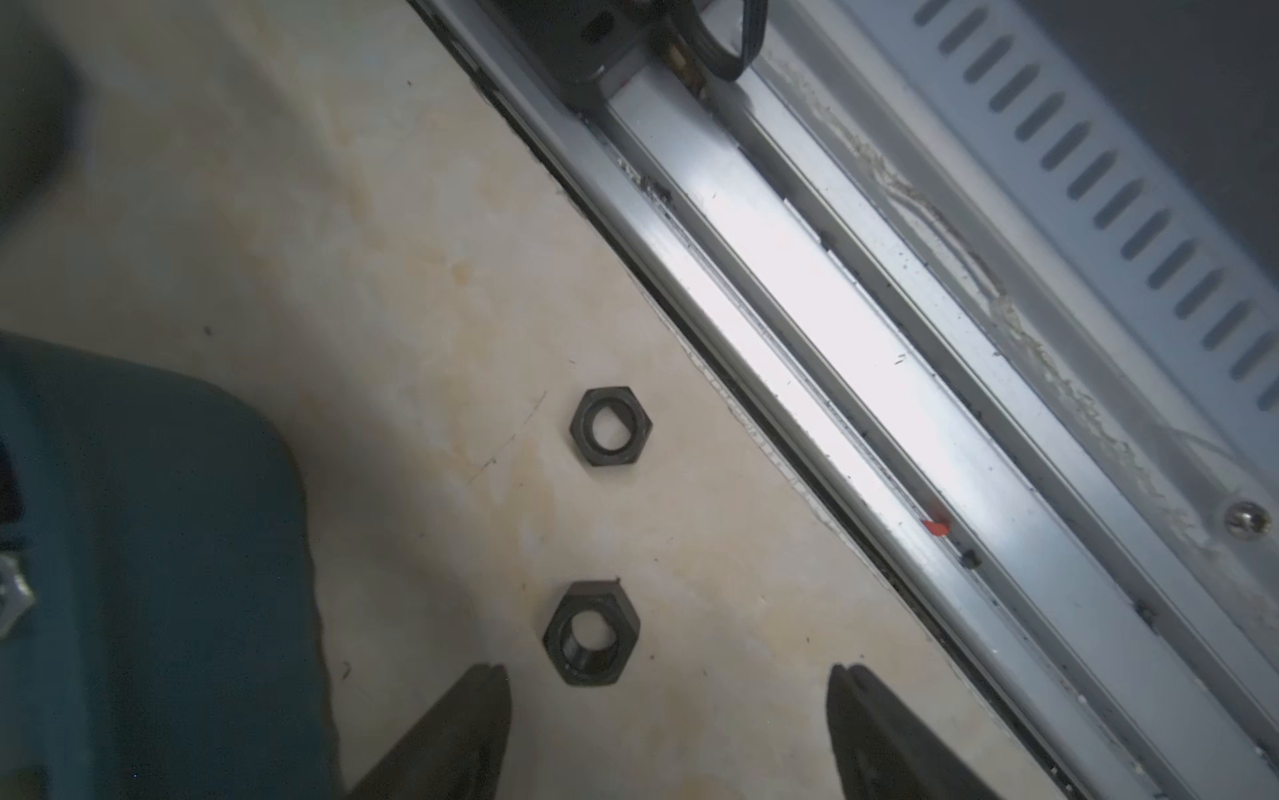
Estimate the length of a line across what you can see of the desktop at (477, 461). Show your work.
Real span ≈ 13.0 cm
Endpoints: (318, 594), (658, 312)
Span in the image = √((658 - 318)² + (594 - 312)²) = 442 px
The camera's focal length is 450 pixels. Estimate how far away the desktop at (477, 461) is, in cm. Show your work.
Distance from the camera = focal length · real span / span in the image = 450 · 13.0 / 442 = 13.2 cm
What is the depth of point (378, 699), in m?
0.132
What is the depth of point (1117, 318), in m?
0.134
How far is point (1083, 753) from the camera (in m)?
0.130
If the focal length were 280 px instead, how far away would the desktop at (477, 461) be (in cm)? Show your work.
Distance from the camera = focal length · real span / span in the image = 280 · 13.0 / 442 = 8.2 cm
